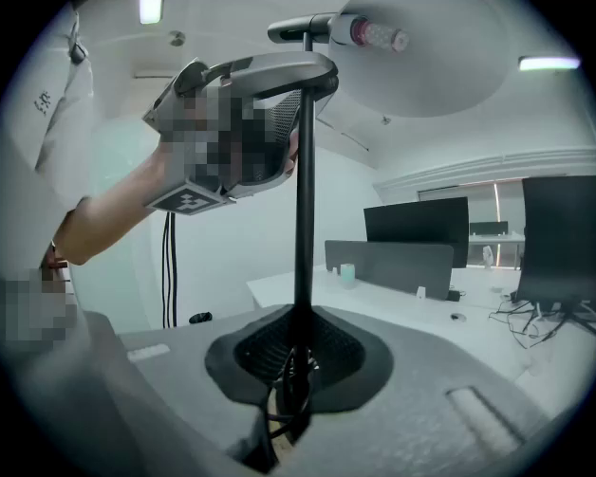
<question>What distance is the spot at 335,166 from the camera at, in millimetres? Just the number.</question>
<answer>2451</answer>
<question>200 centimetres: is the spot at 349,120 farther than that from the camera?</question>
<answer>Yes.</answer>
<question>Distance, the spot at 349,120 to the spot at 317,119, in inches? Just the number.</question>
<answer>26.8</answer>
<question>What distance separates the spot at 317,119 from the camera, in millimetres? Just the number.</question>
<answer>2363</answer>
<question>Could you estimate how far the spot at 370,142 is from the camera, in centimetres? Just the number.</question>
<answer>315.6</answer>
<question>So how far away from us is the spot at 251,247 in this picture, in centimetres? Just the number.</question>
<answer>163.2</answer>
